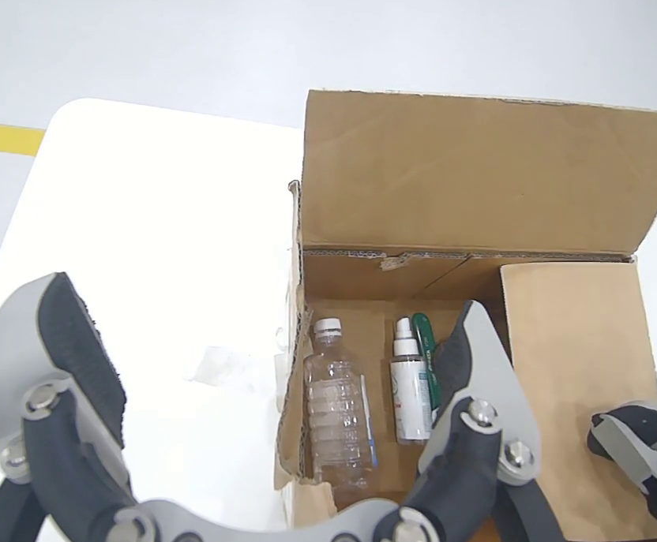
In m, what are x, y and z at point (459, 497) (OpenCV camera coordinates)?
(0.024, 0.042, 0.071)

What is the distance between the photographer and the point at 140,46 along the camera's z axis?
4.104 ft

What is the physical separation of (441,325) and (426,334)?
0.04 meters

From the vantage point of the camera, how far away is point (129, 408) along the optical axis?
398mm

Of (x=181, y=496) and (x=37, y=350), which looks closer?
(x=37, y=350)

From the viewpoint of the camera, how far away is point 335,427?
1.248 ft

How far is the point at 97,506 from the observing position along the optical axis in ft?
0.19

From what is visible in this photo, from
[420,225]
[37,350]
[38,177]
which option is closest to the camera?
[37,350]

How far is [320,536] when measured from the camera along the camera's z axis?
0.195 feet

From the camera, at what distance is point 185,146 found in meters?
0.51

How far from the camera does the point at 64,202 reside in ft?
1.49

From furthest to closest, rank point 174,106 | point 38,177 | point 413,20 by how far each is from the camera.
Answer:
1. point 413,20
2. point 174,106
3. point 38,177

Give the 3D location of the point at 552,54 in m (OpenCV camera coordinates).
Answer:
(0.841, -0.814, 1.517)

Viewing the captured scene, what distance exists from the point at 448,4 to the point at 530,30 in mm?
331

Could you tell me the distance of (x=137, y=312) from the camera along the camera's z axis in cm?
43.1

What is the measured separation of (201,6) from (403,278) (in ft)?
4.80

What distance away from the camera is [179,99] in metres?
1.21

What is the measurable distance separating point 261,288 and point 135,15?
4.606 feet

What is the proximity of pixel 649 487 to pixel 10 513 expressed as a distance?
1.190 feet

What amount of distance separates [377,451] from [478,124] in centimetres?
33.8

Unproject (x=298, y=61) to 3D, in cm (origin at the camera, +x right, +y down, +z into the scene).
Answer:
(-10.5, -73.0, 132.6)

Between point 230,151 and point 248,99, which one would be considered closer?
point 230,151

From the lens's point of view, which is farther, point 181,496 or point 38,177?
point 38,177
